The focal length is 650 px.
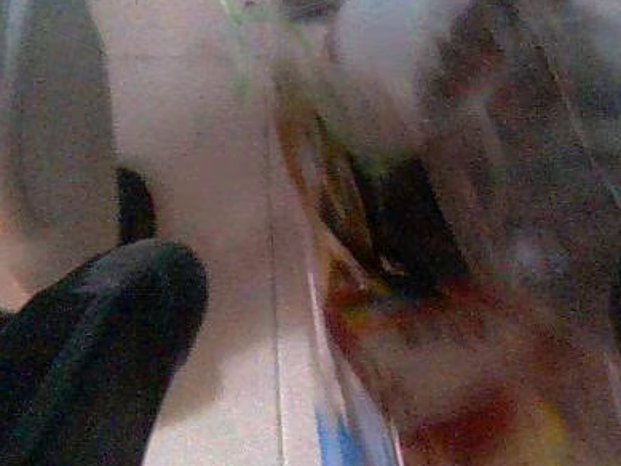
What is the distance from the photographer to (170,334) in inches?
3.64

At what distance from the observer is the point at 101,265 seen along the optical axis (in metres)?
0.086

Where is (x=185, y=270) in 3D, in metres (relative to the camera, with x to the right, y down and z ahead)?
(-0.019, 0.006, 0.098)

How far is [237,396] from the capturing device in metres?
0.548

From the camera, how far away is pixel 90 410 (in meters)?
0.069

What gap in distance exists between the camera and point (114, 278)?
0.080m

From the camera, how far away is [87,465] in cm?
6.9

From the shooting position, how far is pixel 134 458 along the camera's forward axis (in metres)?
0.083

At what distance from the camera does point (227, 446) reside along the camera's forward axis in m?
0.540

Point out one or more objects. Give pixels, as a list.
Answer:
- beige tiled floor [201, 147]
- clear door bin [513, 273]
